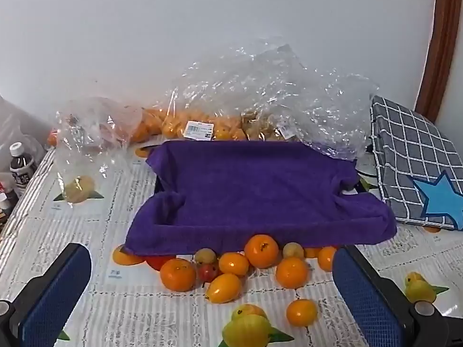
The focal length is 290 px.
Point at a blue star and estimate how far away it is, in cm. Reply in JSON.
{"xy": [441, 196], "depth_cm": 41.9}
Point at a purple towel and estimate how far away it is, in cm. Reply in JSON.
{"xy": [225, 192], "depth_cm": 46.0}
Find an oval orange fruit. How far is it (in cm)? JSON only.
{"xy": [262, 252], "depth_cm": 33.4}
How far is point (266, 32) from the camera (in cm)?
59.0
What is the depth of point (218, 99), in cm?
60.3
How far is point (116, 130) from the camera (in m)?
0.517
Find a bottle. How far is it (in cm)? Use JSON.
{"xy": [23, 164], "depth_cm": 50.9}
